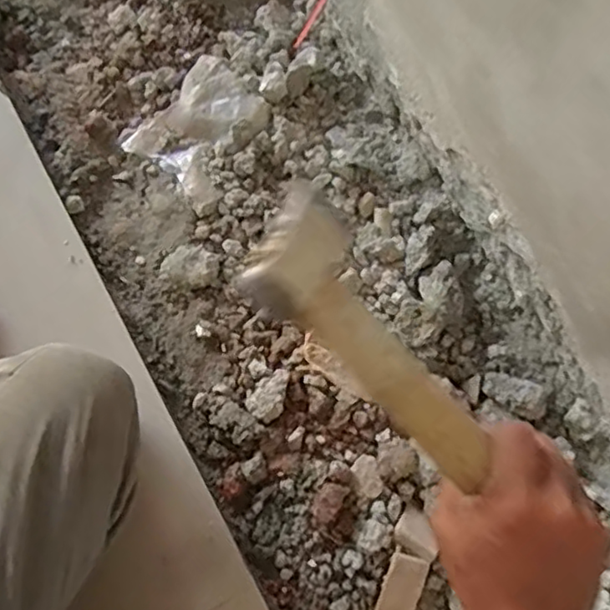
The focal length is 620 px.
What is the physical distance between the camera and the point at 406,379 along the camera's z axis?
342 mm

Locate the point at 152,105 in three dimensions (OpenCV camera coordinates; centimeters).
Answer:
(-16.3, -21.2, 65.3)

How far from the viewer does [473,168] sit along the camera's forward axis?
1.792 ft

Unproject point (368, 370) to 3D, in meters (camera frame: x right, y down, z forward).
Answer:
(0.033, 0.034, 0.330)

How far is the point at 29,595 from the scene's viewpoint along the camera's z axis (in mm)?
402

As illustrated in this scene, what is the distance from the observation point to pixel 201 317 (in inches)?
24.03

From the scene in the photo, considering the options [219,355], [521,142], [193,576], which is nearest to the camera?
[521,142]

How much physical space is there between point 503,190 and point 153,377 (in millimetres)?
355

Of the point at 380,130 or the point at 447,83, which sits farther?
the point at 380,130

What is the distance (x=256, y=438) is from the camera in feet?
1.92

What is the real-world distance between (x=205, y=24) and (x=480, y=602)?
1.967ft

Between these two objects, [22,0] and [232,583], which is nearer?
[232,583]

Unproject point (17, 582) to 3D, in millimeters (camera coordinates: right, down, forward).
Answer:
(-189, 183, 396)

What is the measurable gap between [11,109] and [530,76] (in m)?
0.49

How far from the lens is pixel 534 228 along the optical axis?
51.8 centimetres

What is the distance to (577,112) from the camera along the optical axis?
0.41 m

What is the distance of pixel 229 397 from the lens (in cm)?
59.6

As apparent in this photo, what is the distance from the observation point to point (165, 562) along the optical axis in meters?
0.54

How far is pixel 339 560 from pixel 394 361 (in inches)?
12.32

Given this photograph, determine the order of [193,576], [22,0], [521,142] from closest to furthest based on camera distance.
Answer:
[521,142]
[193,576]
[22,0]

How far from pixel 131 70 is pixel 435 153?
0.33 m

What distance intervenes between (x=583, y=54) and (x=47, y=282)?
473 millimetres

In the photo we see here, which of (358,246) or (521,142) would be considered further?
(358,246)
